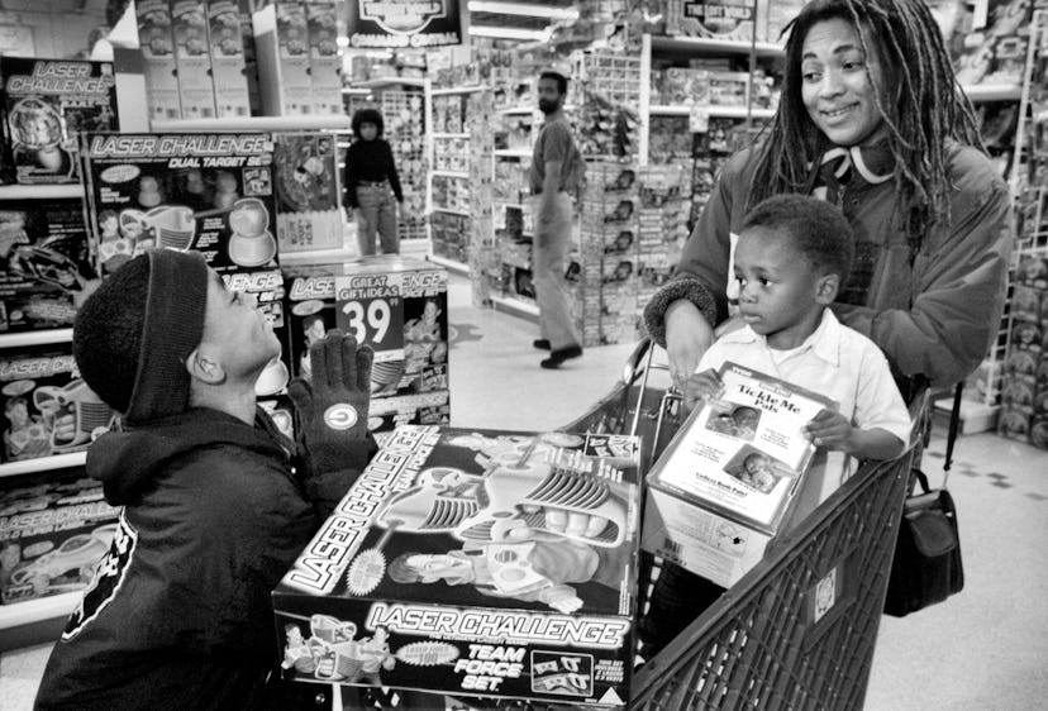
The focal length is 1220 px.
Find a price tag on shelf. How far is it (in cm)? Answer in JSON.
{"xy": [372, 313], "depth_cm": 249.7}
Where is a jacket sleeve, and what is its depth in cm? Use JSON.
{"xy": [948, 291], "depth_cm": 158.5}
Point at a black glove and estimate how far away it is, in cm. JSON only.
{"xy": [334, 404], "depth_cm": 150.5}
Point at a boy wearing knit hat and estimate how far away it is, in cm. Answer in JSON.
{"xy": [199, 490], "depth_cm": 132.2}
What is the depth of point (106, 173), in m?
2.194
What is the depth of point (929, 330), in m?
1.585
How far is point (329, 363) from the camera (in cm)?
151.2
